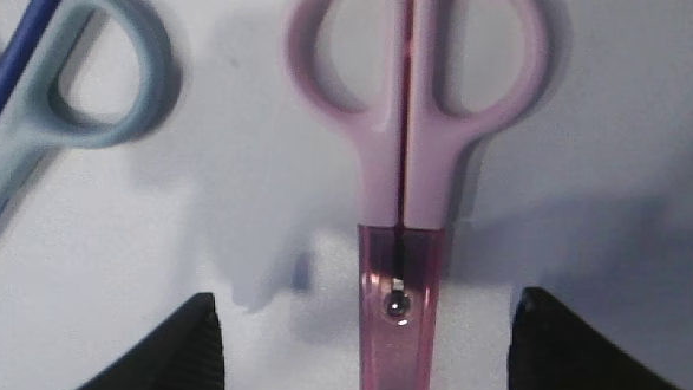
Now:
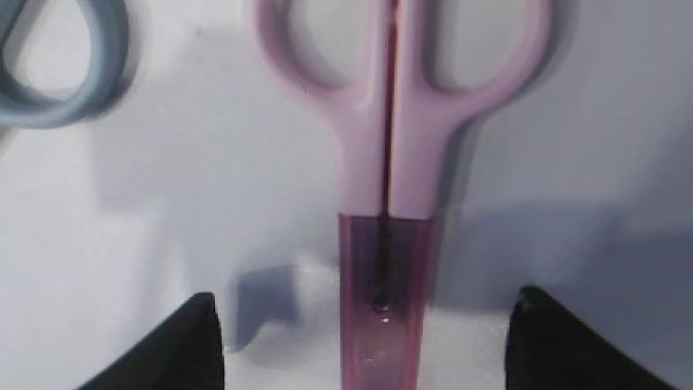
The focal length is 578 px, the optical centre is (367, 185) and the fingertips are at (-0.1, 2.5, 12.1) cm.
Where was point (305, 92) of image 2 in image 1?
[329, 116]
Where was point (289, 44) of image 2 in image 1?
[315, 75]
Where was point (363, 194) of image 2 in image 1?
[380, 207]
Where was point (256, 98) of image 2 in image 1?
[285, 122]
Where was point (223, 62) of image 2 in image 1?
[255, 89]
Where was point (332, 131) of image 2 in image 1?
[353, 150]
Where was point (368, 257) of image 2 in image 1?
[385, 263]
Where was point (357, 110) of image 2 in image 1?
[375, 131]
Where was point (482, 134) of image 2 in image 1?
[488, 151]
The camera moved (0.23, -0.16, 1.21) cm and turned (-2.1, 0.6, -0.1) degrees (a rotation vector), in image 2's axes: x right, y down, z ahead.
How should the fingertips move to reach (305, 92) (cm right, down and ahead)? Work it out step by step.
In image 1: (329, 116)
Lens distortion: small
Without the rotation = (329, 116) rotated by (2.1, -0.6, 0.1) degrees = (323, 94)
Disparity in x = 323 - 305 = 18 px
Pixels from centre = 323 - 367 = -44 px
Depth = (focal length · move right - pixels from centre · move ahead) / disparity = (578 · 0.23 - (-44) · 1.21) / 18 = (132.94 - (-53.24)) / 18 = 186.18 / 18 = 10.3 cm
Right of the camera = (x - centre x) · depth / focal length = (305 - 367) · 10.3 / 578 = -1.1 cm
Down from the camera = (y - centre y) · depth / focal length = (92 - 185) · 10.3 / 578 = -1.7 cm
From the fingertips = (right, down, depth) - fingertips = (-1.1, -1.7, 10.3) - (-0.1, 2.5, 12.1) = (-1.0, -4.2, -1.8) cm
Is that point where the fingertips would close? no
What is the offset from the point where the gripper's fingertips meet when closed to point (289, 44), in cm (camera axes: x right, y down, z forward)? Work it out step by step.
In image 1: (315, 75)
Lens distortion: small
Without the rotation = (315, 75) rotated by (2.1, -0.6, 0.1) degrees = (309, 53)
Disparity in x = 309 - 289 = 20 px
Pixels from centre = 309 - 367 = -58 px
Depth = (focal length · move right - pixels from centre · move ahead) / disparity = (578 · 0.23 - (-58) · 1.21) / 20 = (132.94 - (-70.18)) / 20 = 203.12 / 20 = 10.2 cm
Right of the camera = (x - centre x) · depth / focal length = (289 - 367) · 10.2 / 578 = -1.4 cm
Down from the camera = (y - centre y) · depth / focal length = (44 - 185) · 10.2 / 578 = -2.5 cm
From the fingertips = (right, down, depth) - fingertips = (-1.4, -2.5, 10.2) - (-0.1, 2.5, 12.1) = (-1.3, -5.0, -1.9) cm
Is that point where the fingertips would close? no
